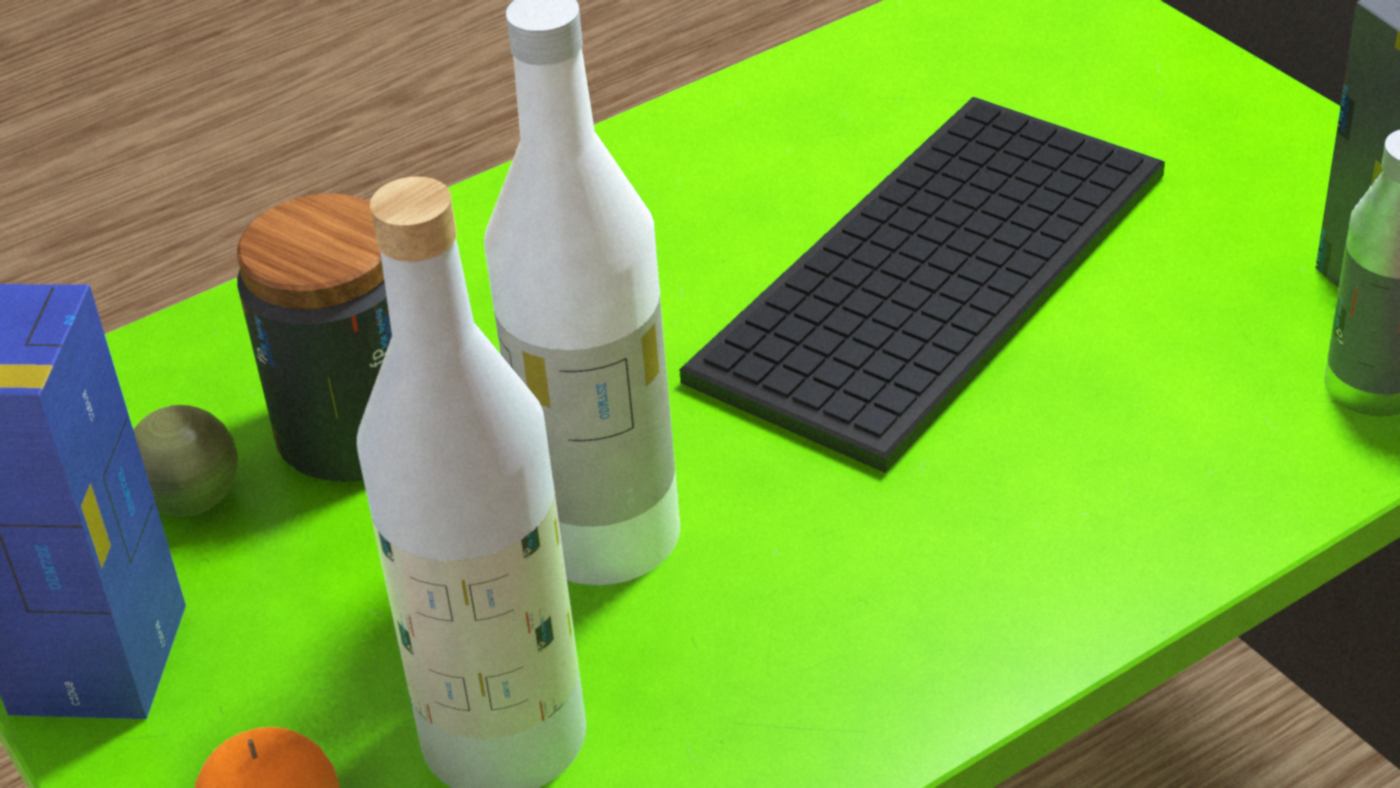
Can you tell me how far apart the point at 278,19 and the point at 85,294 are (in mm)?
1855

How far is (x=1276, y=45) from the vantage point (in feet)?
5.148

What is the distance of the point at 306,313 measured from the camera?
3.574ft

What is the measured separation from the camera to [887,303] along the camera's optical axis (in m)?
1.223

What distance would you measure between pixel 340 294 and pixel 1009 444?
34.7 cm

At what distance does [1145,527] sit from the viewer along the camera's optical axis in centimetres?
110.8

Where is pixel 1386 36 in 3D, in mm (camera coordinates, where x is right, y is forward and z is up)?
(342, 1126, 178)

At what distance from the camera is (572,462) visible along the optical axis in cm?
104.7

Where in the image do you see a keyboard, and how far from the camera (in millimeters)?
(923, 281), 1235 millimeters

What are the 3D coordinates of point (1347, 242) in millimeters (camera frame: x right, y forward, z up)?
(321, 1119, 75)

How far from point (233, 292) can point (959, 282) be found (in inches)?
16.24

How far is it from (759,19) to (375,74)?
460 mm

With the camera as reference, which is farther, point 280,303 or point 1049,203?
point 1049,203

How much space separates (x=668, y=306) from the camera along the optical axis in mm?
1259

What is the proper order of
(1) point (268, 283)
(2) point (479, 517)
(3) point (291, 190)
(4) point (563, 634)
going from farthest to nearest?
(3) point (291, 190), (1) point (268, 283), (4) point (563, 634), (2) point (479, 517)

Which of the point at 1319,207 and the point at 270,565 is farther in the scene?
the point at 1319,207

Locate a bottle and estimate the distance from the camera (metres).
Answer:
(466,519), 0.892 metres

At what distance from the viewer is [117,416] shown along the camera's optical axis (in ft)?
3.305

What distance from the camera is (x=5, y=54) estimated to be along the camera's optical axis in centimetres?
273.3
